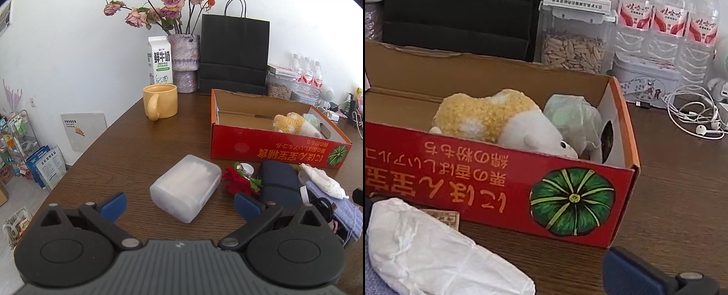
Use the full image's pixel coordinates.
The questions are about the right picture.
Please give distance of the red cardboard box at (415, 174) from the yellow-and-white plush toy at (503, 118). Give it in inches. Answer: 4.4 in
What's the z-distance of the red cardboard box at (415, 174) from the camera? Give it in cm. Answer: 28.9 cm
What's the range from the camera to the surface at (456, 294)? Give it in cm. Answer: 20.4 cm
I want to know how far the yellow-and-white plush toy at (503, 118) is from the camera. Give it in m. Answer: 0.375 m
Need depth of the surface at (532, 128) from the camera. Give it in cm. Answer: 35.3 cm
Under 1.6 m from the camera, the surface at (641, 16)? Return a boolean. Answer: true
